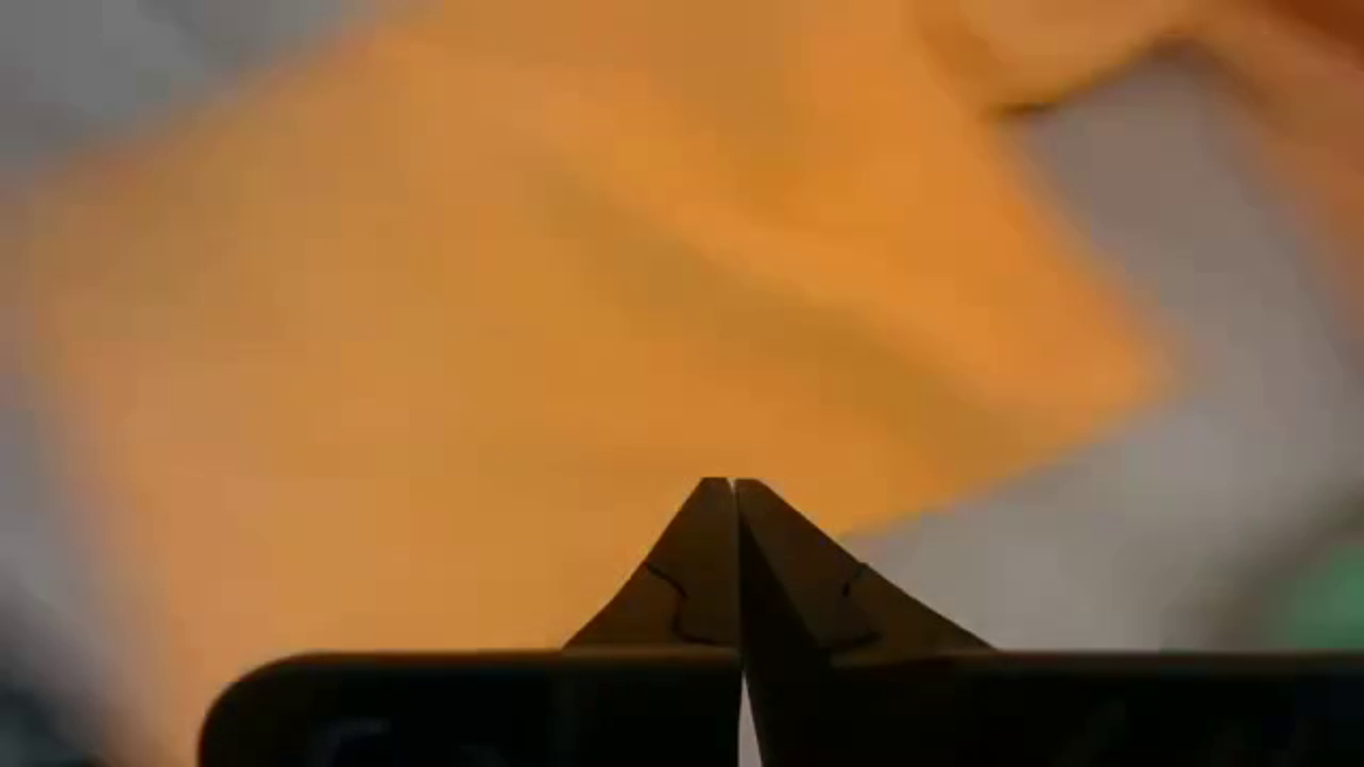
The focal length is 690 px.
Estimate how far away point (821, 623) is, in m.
0.064
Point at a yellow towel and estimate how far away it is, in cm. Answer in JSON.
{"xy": [585, 252], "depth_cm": 20.8}
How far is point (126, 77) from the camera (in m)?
0.238
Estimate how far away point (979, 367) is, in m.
0.187
